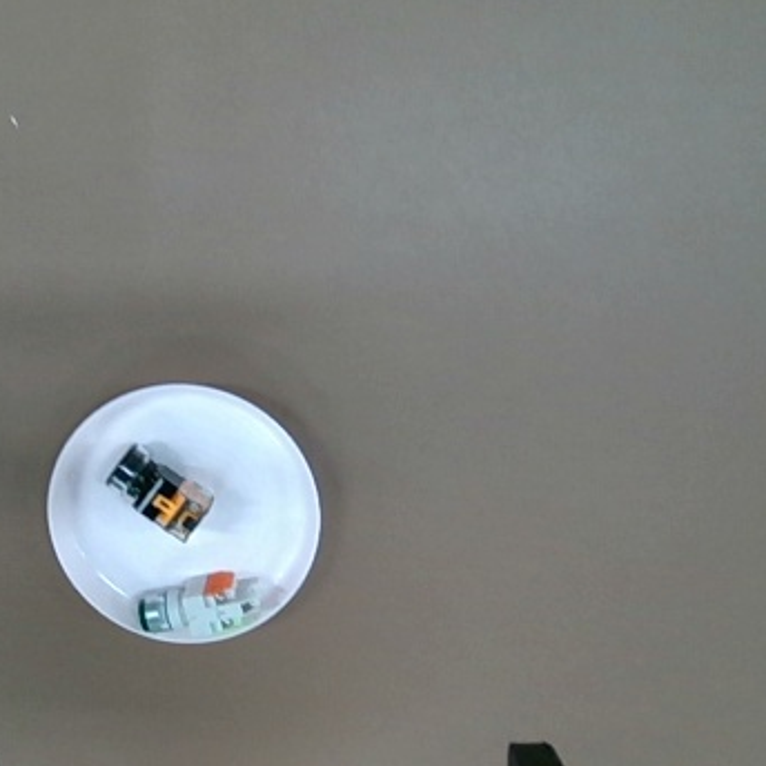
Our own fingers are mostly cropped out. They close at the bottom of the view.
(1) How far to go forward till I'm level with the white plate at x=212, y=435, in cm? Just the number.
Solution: 41.9
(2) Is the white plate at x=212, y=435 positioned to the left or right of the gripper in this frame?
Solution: left
